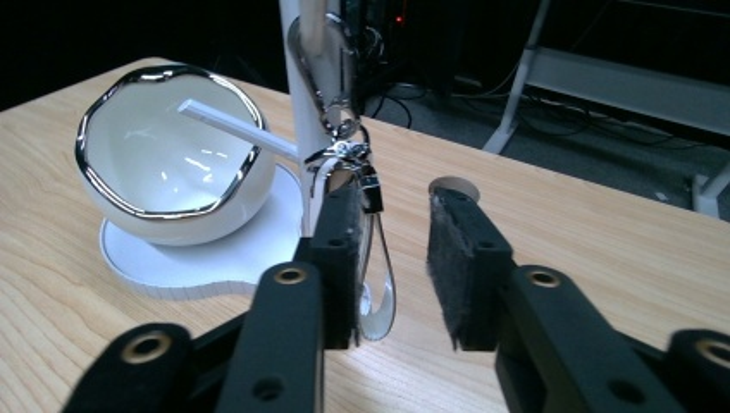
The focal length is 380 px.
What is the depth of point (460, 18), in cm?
133.3
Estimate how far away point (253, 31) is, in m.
1.437
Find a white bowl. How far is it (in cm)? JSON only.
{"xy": [178, 178], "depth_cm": 31.5}
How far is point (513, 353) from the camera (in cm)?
7.3
